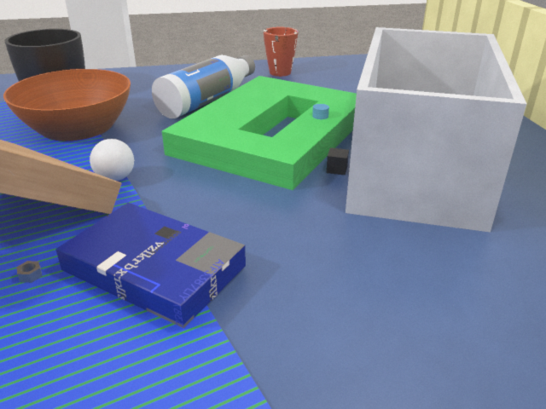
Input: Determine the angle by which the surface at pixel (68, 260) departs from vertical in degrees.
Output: 1
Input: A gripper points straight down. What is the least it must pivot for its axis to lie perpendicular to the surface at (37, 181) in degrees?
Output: 90
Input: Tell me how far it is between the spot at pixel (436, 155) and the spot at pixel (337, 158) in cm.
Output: 12.6
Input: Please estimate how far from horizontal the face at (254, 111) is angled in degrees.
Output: 1
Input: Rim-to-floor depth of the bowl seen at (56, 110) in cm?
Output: 4.8
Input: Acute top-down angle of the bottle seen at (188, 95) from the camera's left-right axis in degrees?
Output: 55
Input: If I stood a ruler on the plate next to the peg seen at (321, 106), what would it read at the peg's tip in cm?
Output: 1.2
